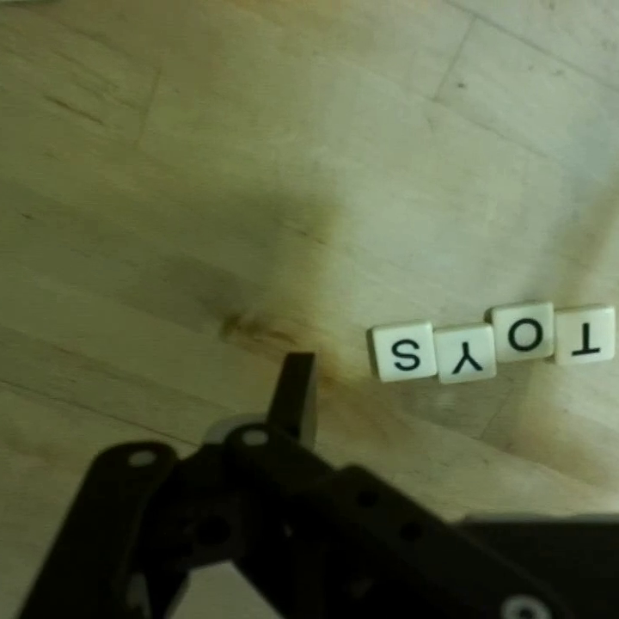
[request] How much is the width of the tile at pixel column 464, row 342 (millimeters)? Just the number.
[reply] 18
